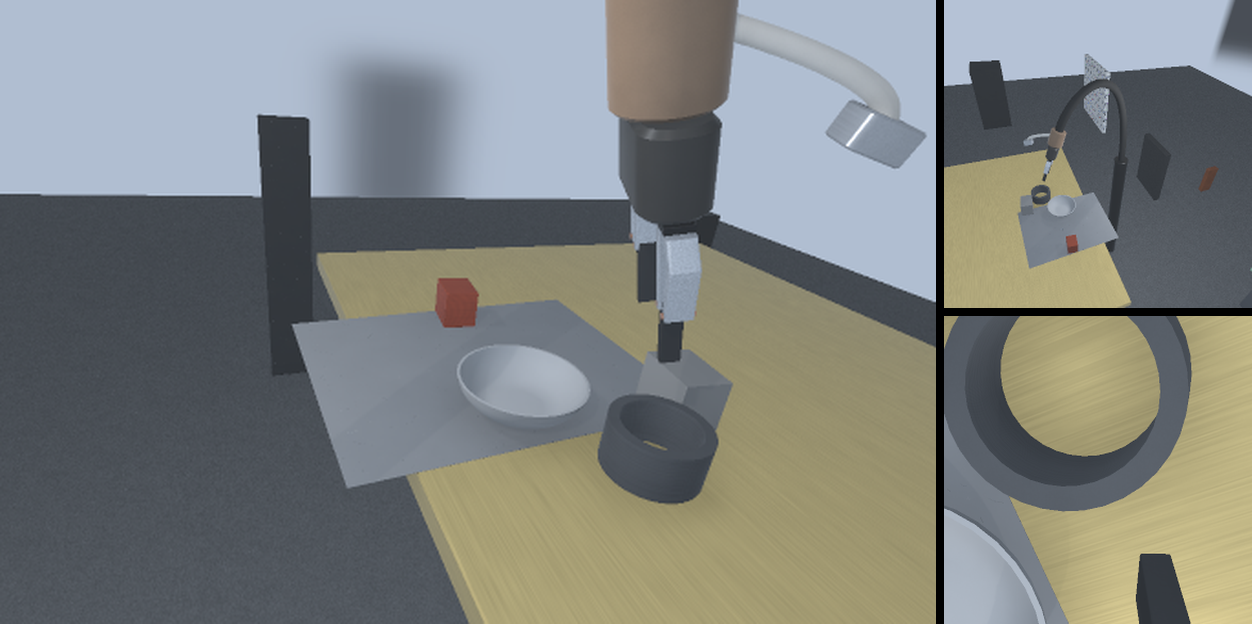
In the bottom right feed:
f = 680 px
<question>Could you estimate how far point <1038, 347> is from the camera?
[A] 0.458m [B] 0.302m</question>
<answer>[B]</answer>
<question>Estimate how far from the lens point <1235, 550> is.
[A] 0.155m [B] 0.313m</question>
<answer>[B]</answer>
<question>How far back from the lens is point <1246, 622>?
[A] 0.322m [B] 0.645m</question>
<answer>[A]</answer>
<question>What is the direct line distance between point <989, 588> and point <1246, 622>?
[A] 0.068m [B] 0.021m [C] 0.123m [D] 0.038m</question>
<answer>[C]</answer>
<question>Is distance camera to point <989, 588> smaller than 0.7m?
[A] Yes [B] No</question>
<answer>[A]</answer>
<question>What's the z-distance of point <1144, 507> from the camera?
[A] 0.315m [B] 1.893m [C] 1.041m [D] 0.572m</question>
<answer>[A]</answer>
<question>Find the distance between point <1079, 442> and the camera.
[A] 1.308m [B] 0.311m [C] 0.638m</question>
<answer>[B]</answer>
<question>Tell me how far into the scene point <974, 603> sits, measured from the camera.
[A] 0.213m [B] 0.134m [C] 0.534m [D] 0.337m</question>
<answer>[D]</answer>
